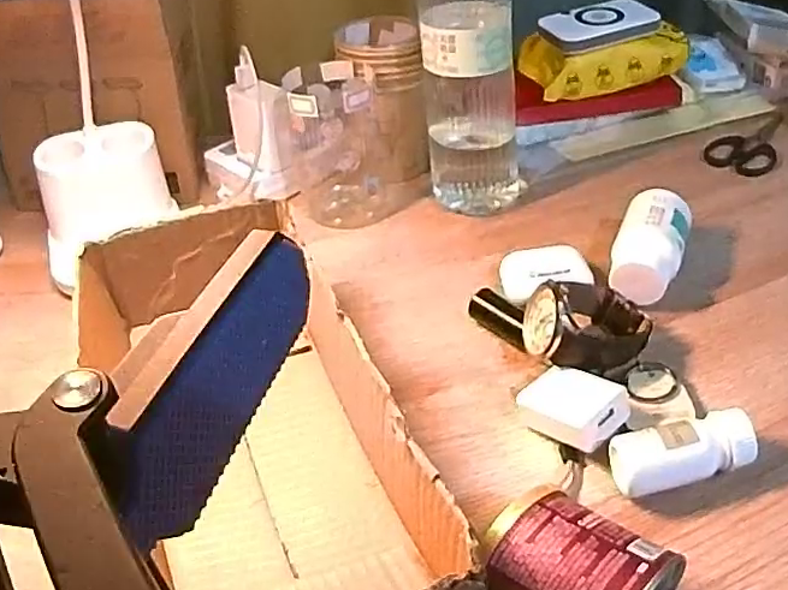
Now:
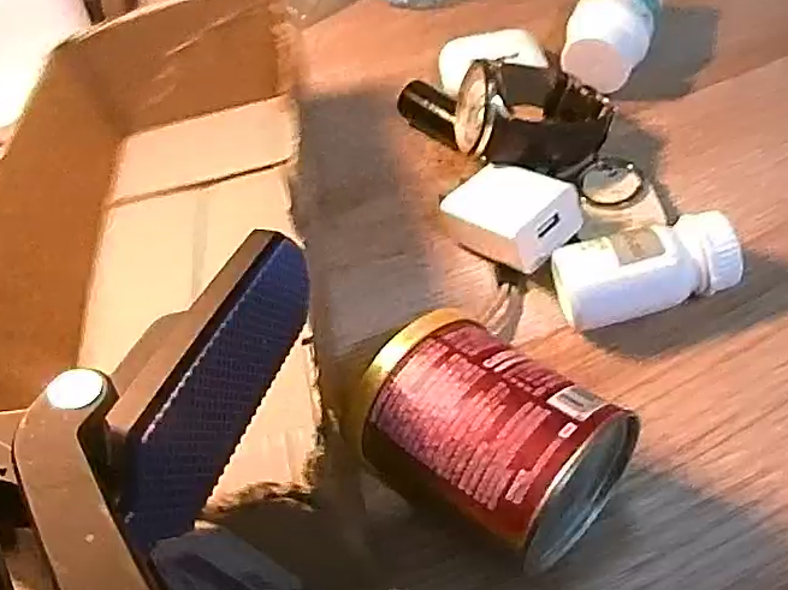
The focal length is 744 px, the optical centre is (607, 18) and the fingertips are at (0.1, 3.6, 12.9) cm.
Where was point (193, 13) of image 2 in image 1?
[275, 210]
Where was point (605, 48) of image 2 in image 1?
[646, 270]
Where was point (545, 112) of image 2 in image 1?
[593, 320]
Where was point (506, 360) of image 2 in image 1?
[593, 520]
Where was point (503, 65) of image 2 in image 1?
[562, 283]
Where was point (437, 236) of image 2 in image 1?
[509, 420]
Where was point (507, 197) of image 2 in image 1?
[572, 394]
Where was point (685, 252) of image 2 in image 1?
[714, 440]
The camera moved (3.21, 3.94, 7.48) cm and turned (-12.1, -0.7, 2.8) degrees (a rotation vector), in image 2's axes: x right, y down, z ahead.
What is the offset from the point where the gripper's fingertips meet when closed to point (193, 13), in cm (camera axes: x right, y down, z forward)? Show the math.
Match in image 1: (275, 210)
Lens distortion: too large to triangulate
Depth by eye ≈ 31.1 cm
Right of the camera ≈ -19.5 cm
Down from the camera ≈ -0.2 cm
Offset = (right, down, depth) − fingertips = (-19.5, -0.2, 31.1) − (0.1, 3.6, 12.9) = (-19.6, -3.8, 18.2) cm
If I closed now, would that point be between the fingertips? no
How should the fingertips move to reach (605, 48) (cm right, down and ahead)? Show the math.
Match in image 1: (646, 270)
Lens distortion: small
With the camera's turn undone = (646, 270) rotated by (12.1, 0.7, -2.8) degrees = (661, 102)
Disparity in x = 661 − 605 = 56 px
Pixels from centre = 661 − 607 = 54 px
Depth = (focal length × move right − pixels from centre × move ahead) ÷ disparity = (744 × 3.21 − 54 × 7.48) ÷ 56 = (2388.24 − 403.92) ÷ 56 = 1984.32 ÷ 56 = 35.4 cm
Right of the camera = (x − centre x) × depth ÷ focal length = (605 − 607) × 35.4 ÷ 744 = -0.1 cm
Down from the camera = (y − centre y) × depth ÷ focal length = (48 − 18) × 35.4 ÷ 744 = 1.4 cm
Offset = (right, down, depth) − fingertips = (-0.1, 1.4, 35.4) − (0.1, 3.6, 12.9) = (-0.2, -2.2, 22.5) cm
If I closed now, would that point be between the fingertips? no
